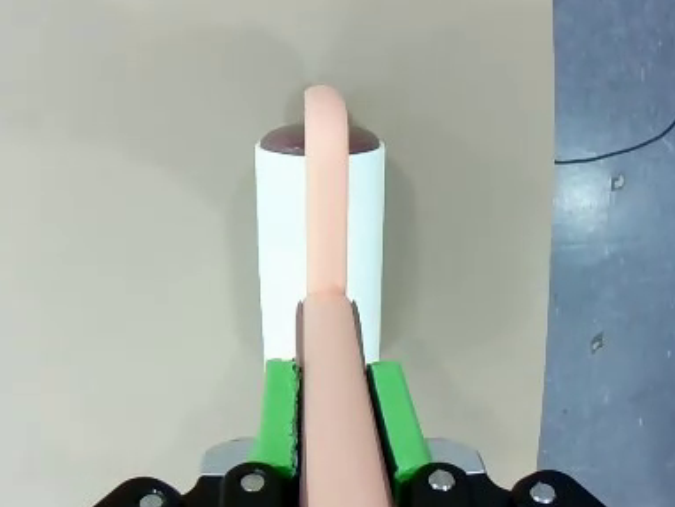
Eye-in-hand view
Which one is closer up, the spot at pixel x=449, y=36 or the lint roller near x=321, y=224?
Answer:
The lint roller near x=321, y=224 is the nearer one.
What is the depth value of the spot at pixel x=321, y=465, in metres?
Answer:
That's 0.119 metres.
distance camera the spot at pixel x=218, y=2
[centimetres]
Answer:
The camera is 23.3 centimetres from the spot at pixel x=218, y=2.
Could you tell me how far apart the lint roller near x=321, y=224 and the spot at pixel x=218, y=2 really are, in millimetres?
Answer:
Estimated: 109 millimetres.
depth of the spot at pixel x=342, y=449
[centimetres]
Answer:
The camera is 12.2 centimetres from the spot at pixel x=342, y=449.
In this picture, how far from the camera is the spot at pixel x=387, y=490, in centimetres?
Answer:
Roughly 11.6 centimetres.
